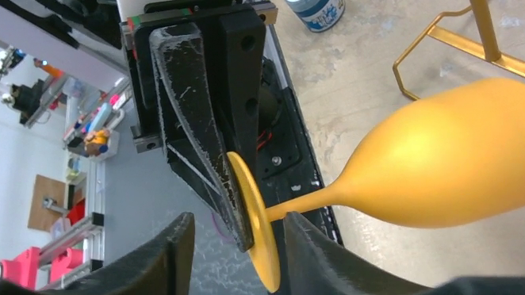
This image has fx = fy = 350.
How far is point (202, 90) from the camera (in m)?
0.167
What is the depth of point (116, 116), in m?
0.836
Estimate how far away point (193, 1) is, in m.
0.162
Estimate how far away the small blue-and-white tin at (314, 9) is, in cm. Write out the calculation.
Actual size ≈ 7.8 cm
Endpoints: (291, 9), (344, 9)
Apparent size = 344 - 291 = 53 px
Depth = focal length × actual size / apparent size = 350 × 7.8 / 53 = 51.5 cm
